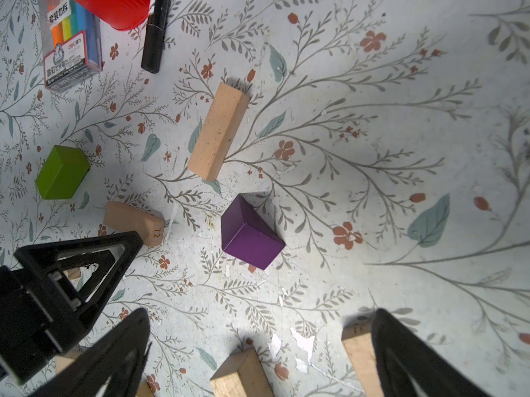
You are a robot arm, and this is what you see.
end effector advance needed to reach the green block near [61, 175] - 187 mm
finger-to-pale wood block near [229, 105] gap - 149 mm
the purple block near [251, 242] approach depth from the fingertips - 73 mm
fingertip-to-plain pale block near [125, 218] distance - 199 mm
the green block near [61, 175] L-R distance from jaws - left: 235 mm
